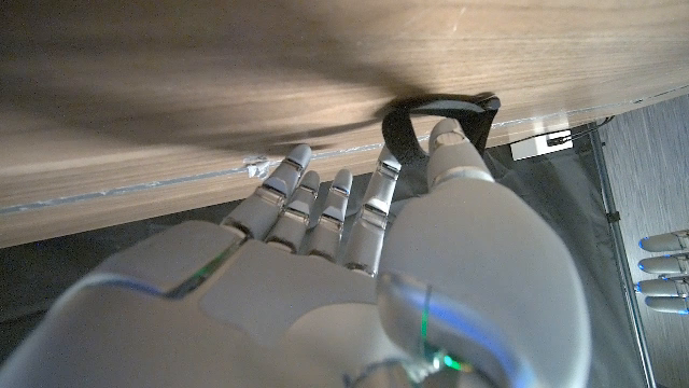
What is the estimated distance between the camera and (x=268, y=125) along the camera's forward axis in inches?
5.03

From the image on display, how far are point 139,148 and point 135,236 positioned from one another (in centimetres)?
41.0

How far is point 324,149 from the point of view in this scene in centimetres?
21.1

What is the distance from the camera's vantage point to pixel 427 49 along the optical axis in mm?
90

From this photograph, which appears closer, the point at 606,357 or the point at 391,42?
the point at 391,42

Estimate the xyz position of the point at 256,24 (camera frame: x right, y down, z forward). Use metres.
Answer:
(-0.023, -0.041, 0.060)

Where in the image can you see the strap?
[407, 127]

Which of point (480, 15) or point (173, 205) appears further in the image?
point (173, 205)

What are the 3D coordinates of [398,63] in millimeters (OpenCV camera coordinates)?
(20, -52, 96)

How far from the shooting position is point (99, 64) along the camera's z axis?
0.061 metres

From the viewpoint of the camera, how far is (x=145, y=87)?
74mm

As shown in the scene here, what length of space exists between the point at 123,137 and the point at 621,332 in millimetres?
1221

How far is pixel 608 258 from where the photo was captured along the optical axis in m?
0.757

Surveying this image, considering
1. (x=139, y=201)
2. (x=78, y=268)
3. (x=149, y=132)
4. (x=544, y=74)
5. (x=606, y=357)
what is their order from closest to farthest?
1. (x=149, y=132)
2. (x=544, y=74)
3. (x=139, y=201)
4. (x=78, y=268)
5. (x=606, y=357)

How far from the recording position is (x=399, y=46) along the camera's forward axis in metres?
0.085

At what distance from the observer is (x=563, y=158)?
28.85 inches

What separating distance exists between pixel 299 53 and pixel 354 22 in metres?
0.019

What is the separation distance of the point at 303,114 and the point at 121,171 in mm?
118
